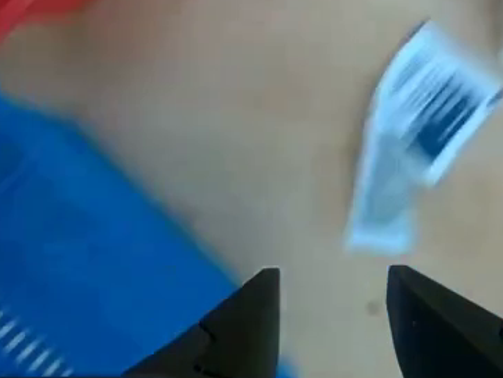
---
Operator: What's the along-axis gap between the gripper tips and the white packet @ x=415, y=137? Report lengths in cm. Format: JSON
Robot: {"result_cm": 9.7}
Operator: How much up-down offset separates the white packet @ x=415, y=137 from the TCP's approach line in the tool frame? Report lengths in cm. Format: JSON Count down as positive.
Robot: {"down_cm": -1.6}
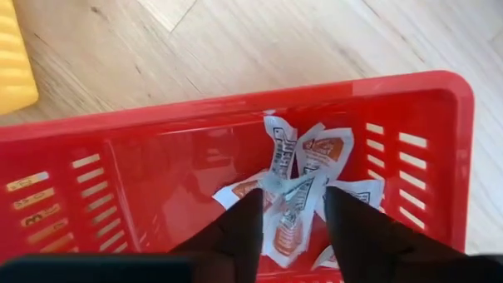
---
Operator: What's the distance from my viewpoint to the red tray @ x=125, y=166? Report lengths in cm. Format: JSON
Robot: {"result_cm": 13.7}
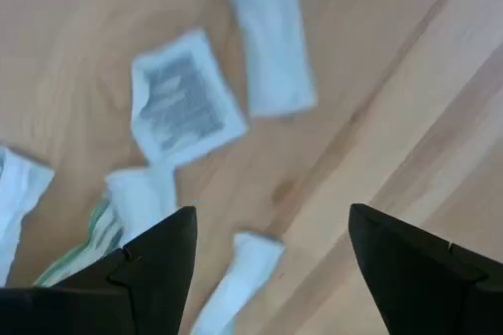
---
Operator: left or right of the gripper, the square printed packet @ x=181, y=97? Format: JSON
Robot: {"result": "left"}
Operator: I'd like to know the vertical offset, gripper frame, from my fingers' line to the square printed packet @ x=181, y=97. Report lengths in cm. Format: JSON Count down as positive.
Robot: {"down_cm": -3.1}
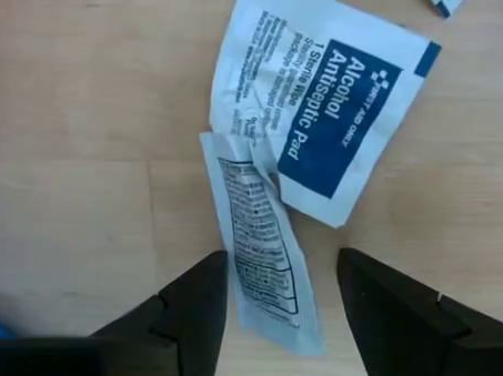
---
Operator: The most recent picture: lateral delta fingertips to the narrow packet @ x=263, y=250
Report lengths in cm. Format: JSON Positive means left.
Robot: {"left_cm": 0.6}
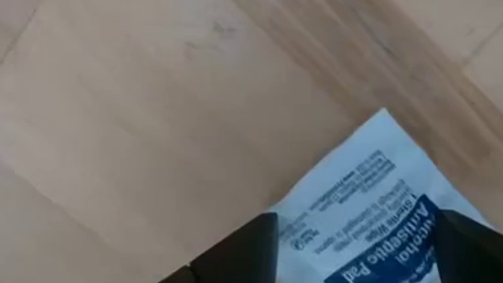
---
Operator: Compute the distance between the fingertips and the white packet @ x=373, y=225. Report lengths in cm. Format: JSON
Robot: {"result_cm": 1.0}
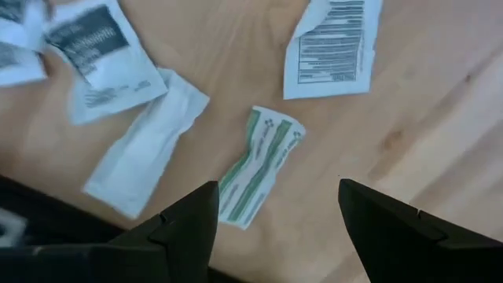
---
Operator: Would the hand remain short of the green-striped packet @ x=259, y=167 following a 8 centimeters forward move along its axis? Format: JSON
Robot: {"result": false}
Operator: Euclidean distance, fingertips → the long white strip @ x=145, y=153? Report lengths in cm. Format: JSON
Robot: {"result_cm": 7.8}
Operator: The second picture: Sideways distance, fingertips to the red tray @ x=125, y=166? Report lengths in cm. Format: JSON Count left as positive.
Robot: {"left_cm": 8.3}
